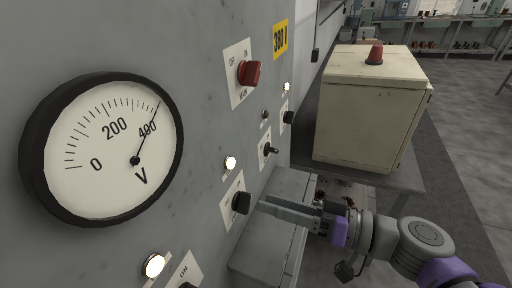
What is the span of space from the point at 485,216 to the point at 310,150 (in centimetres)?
164.8

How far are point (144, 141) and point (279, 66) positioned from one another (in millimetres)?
417

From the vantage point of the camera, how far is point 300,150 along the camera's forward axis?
46.10 inches

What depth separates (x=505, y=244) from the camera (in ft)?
4.739

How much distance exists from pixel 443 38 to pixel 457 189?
16.112ft

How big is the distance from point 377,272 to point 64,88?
5.822 feet

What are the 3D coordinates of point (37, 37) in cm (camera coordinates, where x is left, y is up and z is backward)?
(11.8, 5.8, -11.2)

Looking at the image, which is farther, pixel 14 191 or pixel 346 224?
pixel 346 224

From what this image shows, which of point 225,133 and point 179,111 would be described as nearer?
point 179,111

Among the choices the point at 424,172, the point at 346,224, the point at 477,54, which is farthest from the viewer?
the point at 477,54

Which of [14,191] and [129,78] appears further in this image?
[129,78]

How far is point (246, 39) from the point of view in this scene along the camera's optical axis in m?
0.330

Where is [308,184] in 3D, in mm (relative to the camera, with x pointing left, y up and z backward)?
(-147, -113, -578)

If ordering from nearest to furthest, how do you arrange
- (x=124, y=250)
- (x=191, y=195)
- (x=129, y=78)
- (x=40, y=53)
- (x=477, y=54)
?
1. (x=40, y=53)
2. (x=129, y=78)
3. (x=124, y=250)
4. (x=191, y=195)
5. (x=477, y=54)

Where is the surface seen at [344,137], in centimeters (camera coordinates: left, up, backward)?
(-40.7, 3.0, -94.9)

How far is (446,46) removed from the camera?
4749 millimetres

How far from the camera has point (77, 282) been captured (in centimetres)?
15.4

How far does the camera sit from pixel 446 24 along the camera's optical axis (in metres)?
4.252

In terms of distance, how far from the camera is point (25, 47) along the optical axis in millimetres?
108

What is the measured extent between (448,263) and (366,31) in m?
3.156

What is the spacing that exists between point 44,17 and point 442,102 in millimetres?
4209

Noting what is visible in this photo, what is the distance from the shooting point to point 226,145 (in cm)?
33.2

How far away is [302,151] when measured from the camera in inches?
45.77
